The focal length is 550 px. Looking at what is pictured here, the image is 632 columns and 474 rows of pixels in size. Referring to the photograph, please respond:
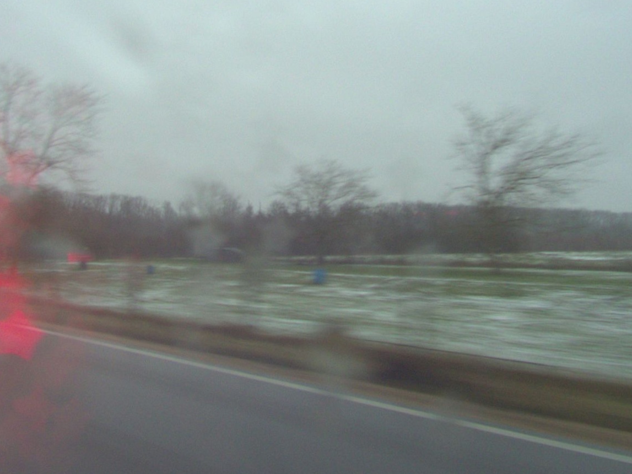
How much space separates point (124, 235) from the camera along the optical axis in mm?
71467

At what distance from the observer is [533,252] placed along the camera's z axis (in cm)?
2316

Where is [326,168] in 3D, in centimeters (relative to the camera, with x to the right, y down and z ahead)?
(83, -604, 5022)

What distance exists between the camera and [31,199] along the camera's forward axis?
27.0 m

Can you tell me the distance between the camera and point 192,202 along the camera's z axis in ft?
186

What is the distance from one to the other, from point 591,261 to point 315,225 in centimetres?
2040

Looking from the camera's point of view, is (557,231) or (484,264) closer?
(557,231)

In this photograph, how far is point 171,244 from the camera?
6753 centimetres

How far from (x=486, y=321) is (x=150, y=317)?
32.6 ft

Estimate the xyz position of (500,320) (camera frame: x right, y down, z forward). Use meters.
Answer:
(5.34, 2.38, 17.18)

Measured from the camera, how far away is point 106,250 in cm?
6302

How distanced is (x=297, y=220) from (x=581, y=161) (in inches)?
980

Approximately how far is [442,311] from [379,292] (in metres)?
6.37

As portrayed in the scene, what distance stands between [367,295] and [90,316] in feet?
42.1

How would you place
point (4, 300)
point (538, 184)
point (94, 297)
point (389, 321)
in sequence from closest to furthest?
1. point (4, 300)
2. point (389, 321)
3. point (94, 297)
4. point (538, 184)

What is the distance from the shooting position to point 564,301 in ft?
74.2

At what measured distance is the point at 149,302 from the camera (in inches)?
802

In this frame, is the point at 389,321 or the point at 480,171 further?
the point at 480,171

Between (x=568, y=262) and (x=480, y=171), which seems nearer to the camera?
(x=480, y=171)

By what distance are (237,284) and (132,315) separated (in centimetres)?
1277

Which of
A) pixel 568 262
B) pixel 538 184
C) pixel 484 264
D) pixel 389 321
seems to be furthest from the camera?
pixel 484 264

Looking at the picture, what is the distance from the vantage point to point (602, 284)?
97.4 ft

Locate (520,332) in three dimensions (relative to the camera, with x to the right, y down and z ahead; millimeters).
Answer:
(5140, 2359, 14958)
